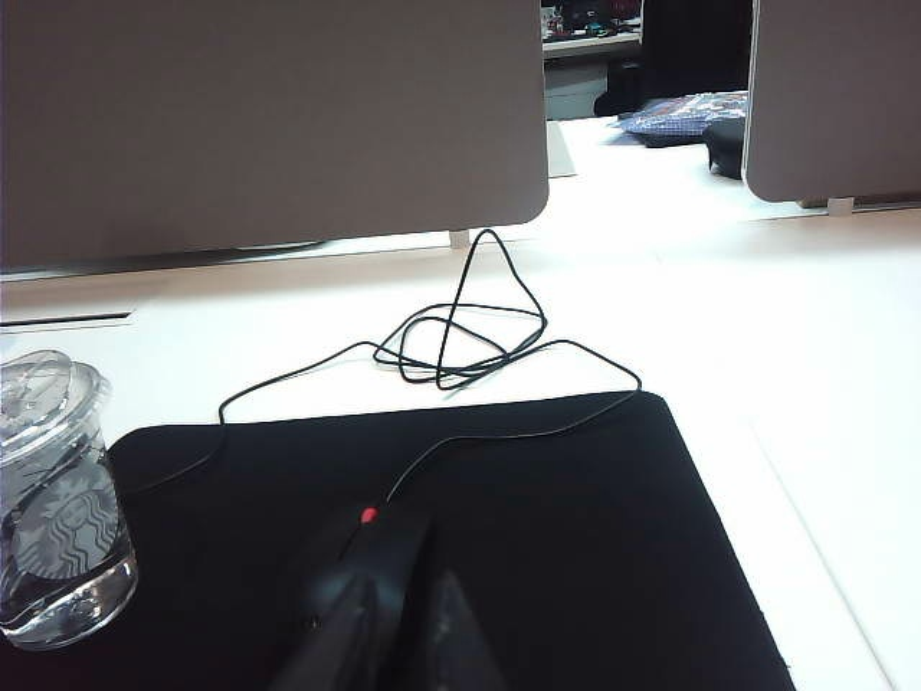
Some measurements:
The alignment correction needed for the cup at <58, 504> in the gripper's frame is 16.0 centimetres left and 11.3 centimetres down.
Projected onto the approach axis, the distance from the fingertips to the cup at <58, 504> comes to 12.8 centimetres.
